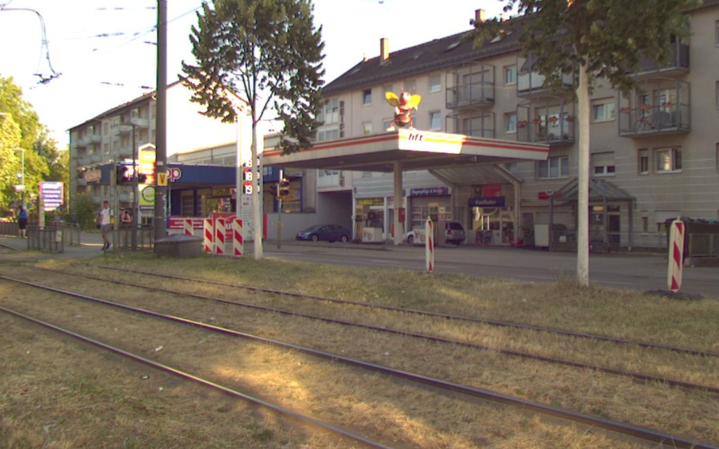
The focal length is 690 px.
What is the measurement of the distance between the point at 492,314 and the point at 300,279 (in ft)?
19.2

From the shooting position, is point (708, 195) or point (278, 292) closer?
point (278, 292)

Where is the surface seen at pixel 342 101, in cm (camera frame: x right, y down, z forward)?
(-143, -976, 5615)

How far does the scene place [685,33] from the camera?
1056cm

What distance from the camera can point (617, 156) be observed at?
37.5 metres

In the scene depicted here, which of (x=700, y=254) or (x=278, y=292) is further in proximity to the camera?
(x=700, y=254)

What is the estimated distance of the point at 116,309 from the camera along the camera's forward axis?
34.9 ft

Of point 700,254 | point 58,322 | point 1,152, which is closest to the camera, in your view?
point 58,322

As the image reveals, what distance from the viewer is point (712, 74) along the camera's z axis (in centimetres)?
3351

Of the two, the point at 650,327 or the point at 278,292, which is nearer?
the point at 650,327

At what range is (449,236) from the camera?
42960mm

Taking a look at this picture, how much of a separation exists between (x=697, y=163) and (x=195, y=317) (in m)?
31.0

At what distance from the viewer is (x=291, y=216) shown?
57.5 meters

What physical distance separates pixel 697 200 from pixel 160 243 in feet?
86.0

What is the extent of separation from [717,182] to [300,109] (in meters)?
24.5

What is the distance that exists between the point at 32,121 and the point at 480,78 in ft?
179

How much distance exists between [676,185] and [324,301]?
28.8m

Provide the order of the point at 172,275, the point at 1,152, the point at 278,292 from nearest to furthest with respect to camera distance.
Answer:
the point at 278,292
the point at 172,275
the point at 1,152

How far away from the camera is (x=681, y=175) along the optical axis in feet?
114

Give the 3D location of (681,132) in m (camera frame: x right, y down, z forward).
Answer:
(16.03, -4.46, 34.60)

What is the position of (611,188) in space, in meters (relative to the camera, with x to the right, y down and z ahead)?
(13.66, -1.89, 37.67)

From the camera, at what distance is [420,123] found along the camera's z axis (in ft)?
161

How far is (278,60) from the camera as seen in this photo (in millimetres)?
17099
